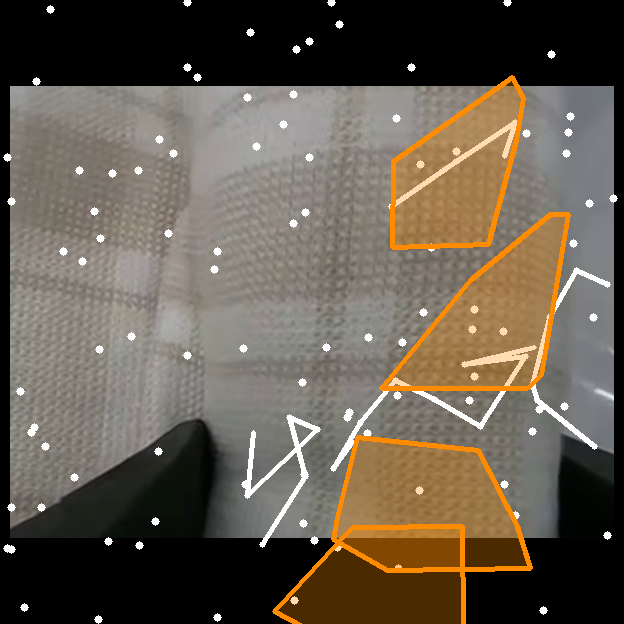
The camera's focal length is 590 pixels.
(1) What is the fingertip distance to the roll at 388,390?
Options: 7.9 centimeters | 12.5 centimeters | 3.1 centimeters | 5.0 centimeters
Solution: 3.1 centimeters
